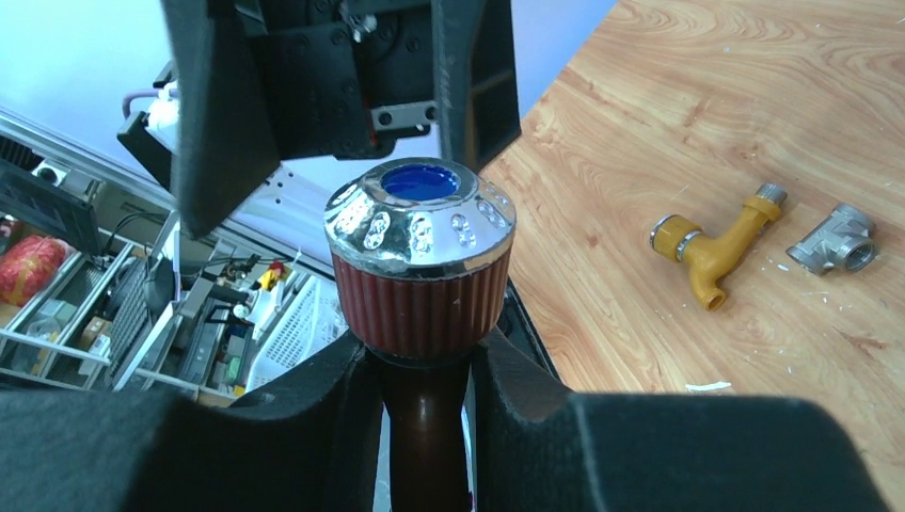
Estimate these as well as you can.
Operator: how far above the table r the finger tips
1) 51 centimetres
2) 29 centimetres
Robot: 2
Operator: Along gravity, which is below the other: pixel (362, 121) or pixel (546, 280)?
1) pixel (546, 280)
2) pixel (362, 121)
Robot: 1
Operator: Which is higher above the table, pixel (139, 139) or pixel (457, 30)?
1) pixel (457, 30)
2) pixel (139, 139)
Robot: 2
